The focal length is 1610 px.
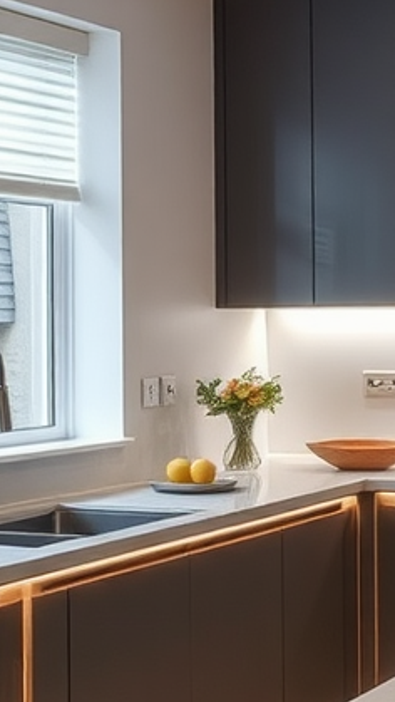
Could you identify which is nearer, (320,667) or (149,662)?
(149,662)

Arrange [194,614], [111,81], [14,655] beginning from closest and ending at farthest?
[14,655], [194,614], [111,81]

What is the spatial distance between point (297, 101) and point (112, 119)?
0.74 meters

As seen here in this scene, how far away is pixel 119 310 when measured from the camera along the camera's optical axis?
473 cm

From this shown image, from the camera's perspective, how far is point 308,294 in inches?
204

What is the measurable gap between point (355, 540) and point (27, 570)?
1.70m

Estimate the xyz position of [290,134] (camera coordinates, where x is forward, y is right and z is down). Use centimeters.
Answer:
(519, 30, -70)

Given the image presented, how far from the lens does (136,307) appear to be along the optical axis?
482 centimetres

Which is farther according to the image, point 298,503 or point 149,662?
point 298,503

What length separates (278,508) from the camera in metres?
4.25

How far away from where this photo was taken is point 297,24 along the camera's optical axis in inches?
203

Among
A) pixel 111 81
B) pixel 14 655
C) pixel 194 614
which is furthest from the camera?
pixel 111 81

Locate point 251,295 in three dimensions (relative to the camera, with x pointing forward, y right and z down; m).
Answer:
(5.24, 0.18, -0.18)

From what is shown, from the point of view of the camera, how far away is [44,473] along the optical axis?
4337mm

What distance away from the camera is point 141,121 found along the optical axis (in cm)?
483

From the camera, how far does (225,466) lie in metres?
5.01

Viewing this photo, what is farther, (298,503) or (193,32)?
(193,32)

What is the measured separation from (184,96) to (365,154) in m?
0.60

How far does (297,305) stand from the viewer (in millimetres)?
5185

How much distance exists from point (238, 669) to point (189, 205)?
165 cm

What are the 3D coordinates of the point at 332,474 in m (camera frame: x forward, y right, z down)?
(4.90, 0.41, 0.38)

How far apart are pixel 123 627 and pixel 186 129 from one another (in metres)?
2.02

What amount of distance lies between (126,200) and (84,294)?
0.99 ft
